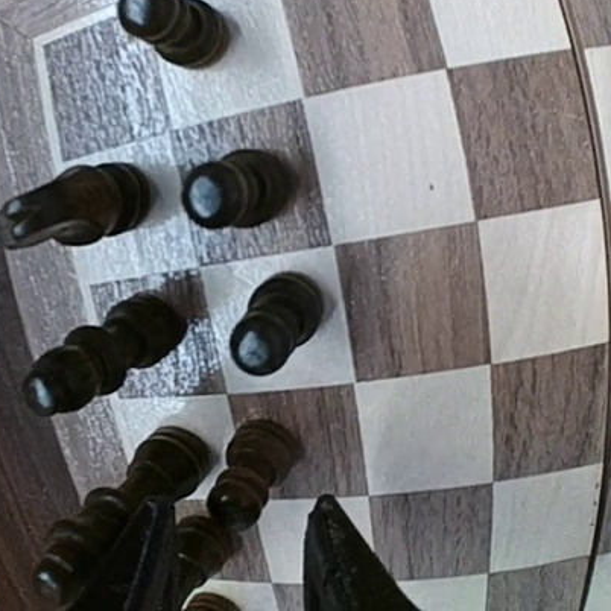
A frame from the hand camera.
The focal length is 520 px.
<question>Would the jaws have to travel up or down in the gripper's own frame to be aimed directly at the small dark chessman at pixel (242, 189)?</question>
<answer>up</answer>
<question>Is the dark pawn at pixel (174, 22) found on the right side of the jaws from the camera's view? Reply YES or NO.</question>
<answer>NO</answer>
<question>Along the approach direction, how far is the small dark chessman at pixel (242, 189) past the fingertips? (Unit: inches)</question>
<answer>~0.6 inches</answer>
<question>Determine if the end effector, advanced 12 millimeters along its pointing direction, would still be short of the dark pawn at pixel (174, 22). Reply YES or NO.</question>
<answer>YES</answer>
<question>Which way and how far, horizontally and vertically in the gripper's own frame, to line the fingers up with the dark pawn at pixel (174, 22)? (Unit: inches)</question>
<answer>left 0.5 inches and up 3.5 inches</answer>
